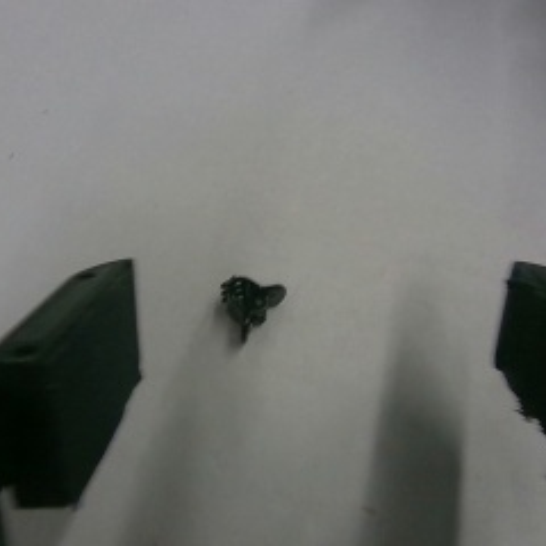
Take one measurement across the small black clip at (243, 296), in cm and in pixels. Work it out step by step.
Physical size ≈ 1.2 cm
Edges: (227, 282), (264, 315)
Size in pixels = √((264 − 227)² + (315 − 282)²) = 50 px
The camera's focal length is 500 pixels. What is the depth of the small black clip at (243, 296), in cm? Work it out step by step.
Depth = focal length × physical size / size in pixels = 500 × 1.2 / 50 = 12.0 cm
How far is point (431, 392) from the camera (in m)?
0.118
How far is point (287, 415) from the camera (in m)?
0.114
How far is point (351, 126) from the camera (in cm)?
16.3
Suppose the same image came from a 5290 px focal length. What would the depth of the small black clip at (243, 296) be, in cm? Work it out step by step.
Depth = focal length × physical size / size in pixels = 5290 × 1.2 / 50 = 127.0 cm
